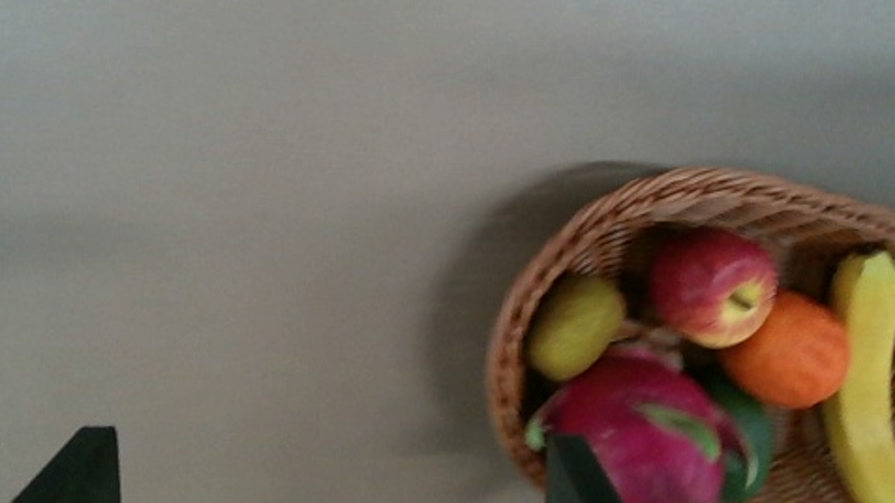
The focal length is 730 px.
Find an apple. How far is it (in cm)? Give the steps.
Position in the image: (713, 280)
Edge pixels: (653, 263), (770, 310)
Apparent span = sqrt((770 - 653)^2 + (310 - 263)^2) = 126 px
True span ≈ 7.4 cm
Depth = focal length * true span / apparent span = 730 * 7.4 / 126 = 42.9 cm
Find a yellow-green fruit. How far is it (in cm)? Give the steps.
Position in the image: (580, 318)
Edge pixels: (543, 372), (604, 280)
Apparent span = sqrt((604 - 543)^2 + (372 - 280)^2) = 110 px
True span ≈ 6.7 cm
Depth = focal length * true span / apparent span = 730 * 6.7 / 110 = 44.5 cm
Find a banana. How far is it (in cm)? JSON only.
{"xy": [867, 284], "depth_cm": 45.0}
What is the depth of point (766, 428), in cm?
46.7
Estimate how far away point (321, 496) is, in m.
0.521
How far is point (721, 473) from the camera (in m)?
0.394
